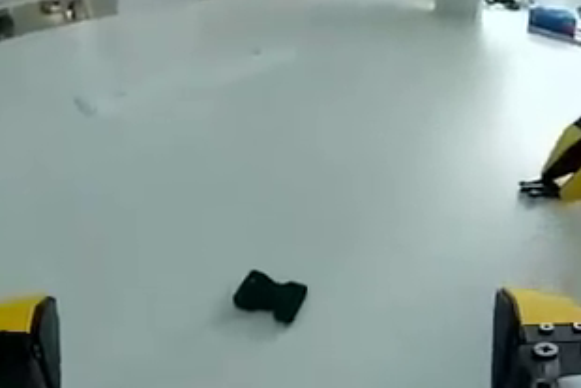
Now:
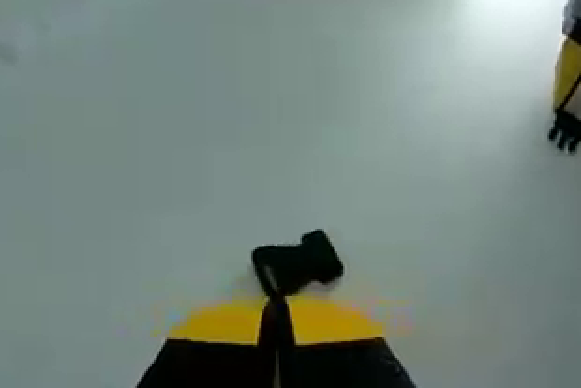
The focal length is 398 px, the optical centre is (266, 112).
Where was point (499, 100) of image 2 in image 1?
[504, 190]
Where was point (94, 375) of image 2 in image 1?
[118, 360]
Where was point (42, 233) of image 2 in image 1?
[96, 254]
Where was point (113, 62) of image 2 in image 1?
[174, 135]
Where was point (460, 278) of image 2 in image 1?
[436, 328]
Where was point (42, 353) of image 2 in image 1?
[77, 338]
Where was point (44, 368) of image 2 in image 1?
[76, 349]
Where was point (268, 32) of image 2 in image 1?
[310, 125]
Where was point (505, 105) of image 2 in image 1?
[508, 195]
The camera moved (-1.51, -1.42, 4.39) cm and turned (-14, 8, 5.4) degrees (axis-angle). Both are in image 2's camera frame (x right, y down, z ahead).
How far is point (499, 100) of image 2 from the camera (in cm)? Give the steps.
In image 1: (504, 190)
Lens distortion: too large to triangulate
Depth ≈ 22.7 cm
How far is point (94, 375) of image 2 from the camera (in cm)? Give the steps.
In image 1: (118, 360)
Lens distortion: too large to triangulate
Depth ≈ 10.6 cm
